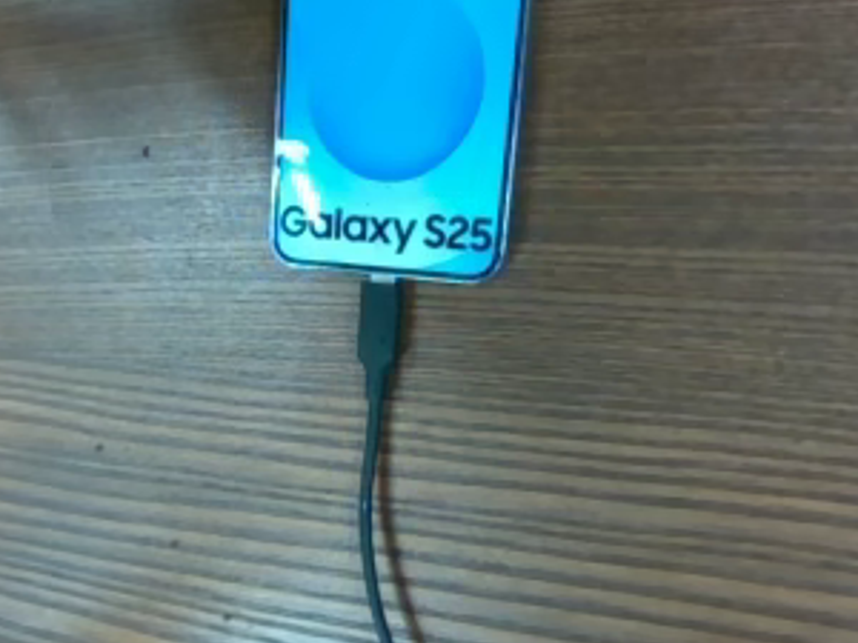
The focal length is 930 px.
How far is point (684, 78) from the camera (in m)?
0.227
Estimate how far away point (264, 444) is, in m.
0.296
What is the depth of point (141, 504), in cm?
32.1
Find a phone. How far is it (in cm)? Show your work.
Location: (404, 15)
Opposite edges: (281, 84), (518, 101)
Apparent size = sqrt((518 - 281)**2 + (101 - 84)**2) = 238 px
True size ~ 6.7 cm
Depth = focal length * true size / apparent size = 930 * 6.7 / 238 = 26.2 cm
